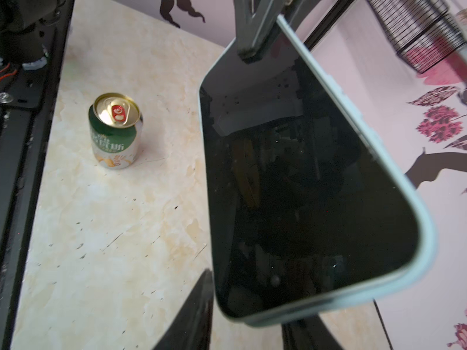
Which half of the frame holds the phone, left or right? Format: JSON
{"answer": "right"}
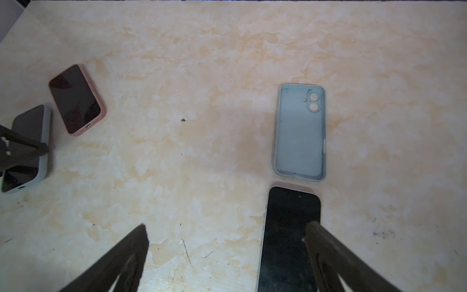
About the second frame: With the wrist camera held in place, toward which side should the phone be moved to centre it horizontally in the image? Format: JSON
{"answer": "right"}
